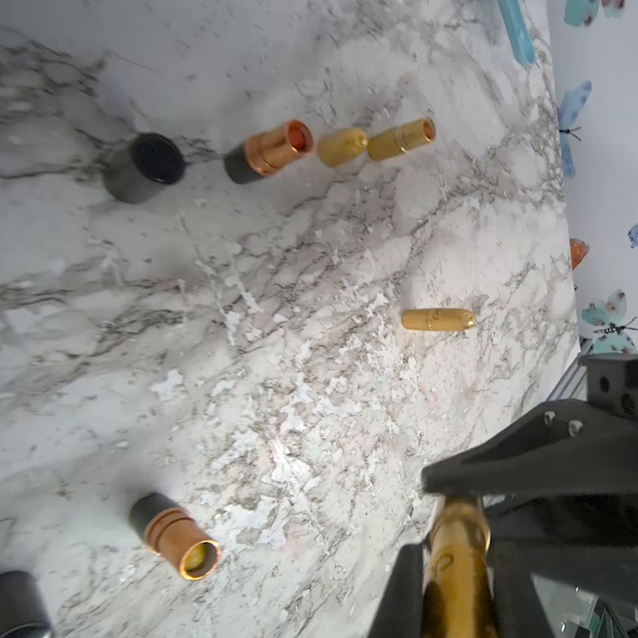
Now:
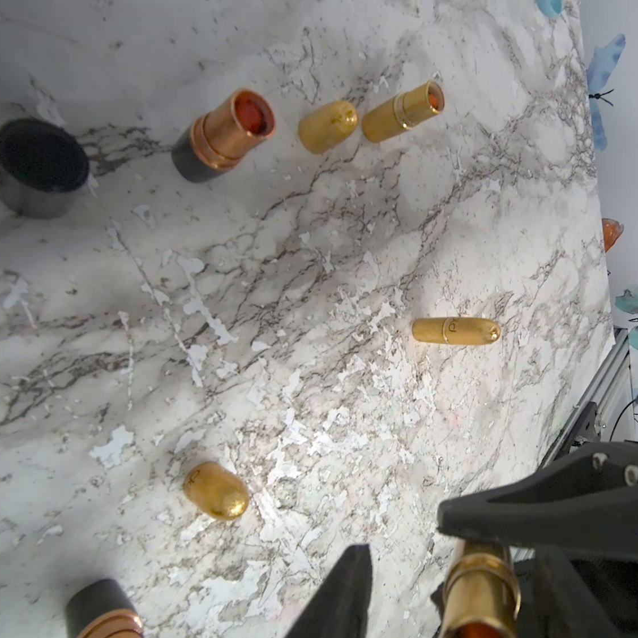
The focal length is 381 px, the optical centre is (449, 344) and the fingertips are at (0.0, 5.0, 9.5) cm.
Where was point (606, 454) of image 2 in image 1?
[554, 412]
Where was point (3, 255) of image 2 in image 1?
[104, 228]
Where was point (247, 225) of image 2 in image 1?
[275, 220]
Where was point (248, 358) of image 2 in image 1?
[270, 327]
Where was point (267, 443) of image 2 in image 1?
[281, 399]
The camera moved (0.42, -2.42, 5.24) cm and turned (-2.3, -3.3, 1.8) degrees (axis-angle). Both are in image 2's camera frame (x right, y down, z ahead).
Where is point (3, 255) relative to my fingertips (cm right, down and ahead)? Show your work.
Same point in image 1: (104, 228)
Lens distortion: small
With the camera's turn undone = (104, 228) rotated by (2.3, 3.3, -1.8) degrees = (135, 227)
Disparity in x = 135 - 3 = 132 px
Pixels from centre = 135 - 449 = -314 px
Depth = (focal length * move right - pixels from centre * move ahead) / disparity = (381 * 0.42 - (-314) * 5.24) / 132 = (160.02 - (-1645.36)) / 132 = 1805.38 / 132 = 13.7 cm
Right of the camera = (x - centre x) * depth / focal length = (3 - 449) * 13.7 / 381 = -16.0 cm
Down from the camera = (y - centre y) * depth / focal length = (255 - 344) * 13.7 / 381 = -3.2 cm
Offset = (right, down, depth) - fingertips = (-16.0, -3.2, 13.7) - (0.0, 5.0, 9.5) = (-16.0, -8.2, 4.2) cm
If I closed now, would that point be between the fingertips? no
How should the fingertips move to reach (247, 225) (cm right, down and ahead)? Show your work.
Same point in image 1: (275, 220)
Lens distortion: small
With the camera's turn undone = (275, 220) rotated by (2.3, 3.3, -1.8) degrees = (295, 211)
Disparity in x = 295 - 247 = 48 px
Pixels from centre = 295 - 449 = -154 px
Depth = (focal length * move right - pixels from centre * move ahead) / disparity = (381 * 0.42 - (-154) * 5.24) / 48 = (160.02 - (-806.96)) / 48 = 966.98 / 48 = 20.1 cm
Right of the camera ≈ -10.7 cm
Down from the camera ≈ -5.9 cm
Offset = (right, down, depth) - fingertips = (-10.7, -5.9, 20.1) - (0.0, 5.0, 9.5) = (-10.7, -10.9, 10.6) cm
If I closed now, would that point be between the fingertips? no
